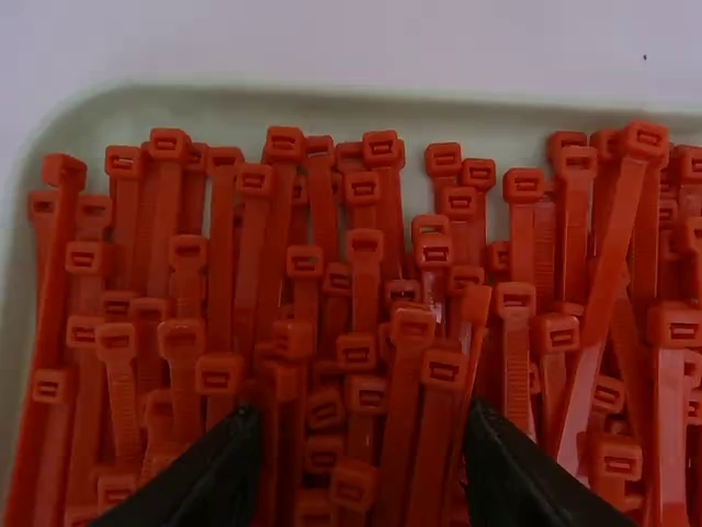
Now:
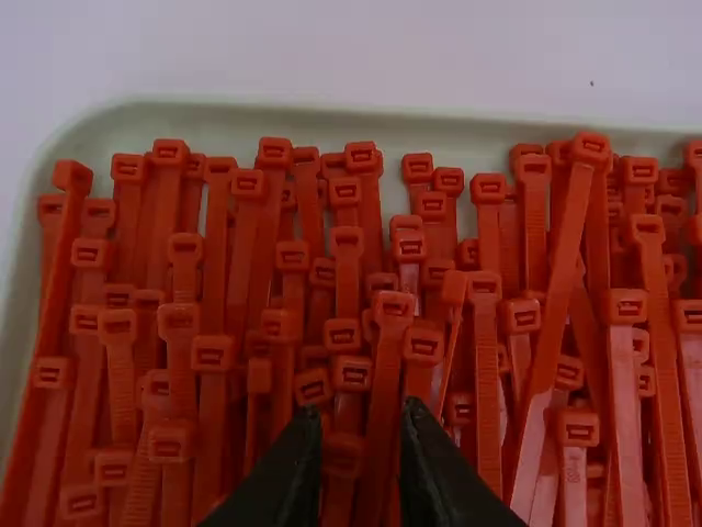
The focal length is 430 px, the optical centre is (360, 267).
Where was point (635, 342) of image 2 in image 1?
[687, 365]
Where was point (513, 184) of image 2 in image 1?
[552, 179]
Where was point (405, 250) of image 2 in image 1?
[429, 257]
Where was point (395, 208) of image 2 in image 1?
[417, 203]
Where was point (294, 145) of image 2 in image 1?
[306, 134]
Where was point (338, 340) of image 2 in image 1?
[352, 359]
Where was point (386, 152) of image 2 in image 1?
[408, 140]
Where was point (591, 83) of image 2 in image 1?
[645, 57]
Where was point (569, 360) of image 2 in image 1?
[609, 382]
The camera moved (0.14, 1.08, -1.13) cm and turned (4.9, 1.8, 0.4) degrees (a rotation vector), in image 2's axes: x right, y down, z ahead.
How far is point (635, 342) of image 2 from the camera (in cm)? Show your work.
Same point in image 1: (687, 365)
Lens distortion: small
With the camera's turn undone = (687, 365) rotated by (-4.9, -1.8, -0.4) degrees = (674, 400)
Parallax in y = 400 - 342 = 58 px
Pixels from centre = 400 - 267 = 133 px
Depth = (focal length · move down - pixels from centre · move ahead) / parallax = (430 · 1.08 - 133 · (-1.13)) / 58 = (464.4 - (-150.29)) / 58 = 614.69 / 58 = 10.6 cm
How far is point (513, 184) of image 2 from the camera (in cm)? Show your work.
Same point in image 1: (552, 179)
Lens distortion: small
With the camera's turn undone = (552, 179) rotated by (-4.9, -1.8, -0.4) degrees = (533, 216)
Parallax in y = 216 - 184 = 32 px
Pixels from centre = 216 - 267 = -51 px
Depth = (focal length · move down - pixels from centre · move ahead) / parallax = (430 · 1.08 - (-51) · (-1.13)) / 32 = (464.4 - 57.63) / 32 = 406.77 / 32 = 12.7 cm
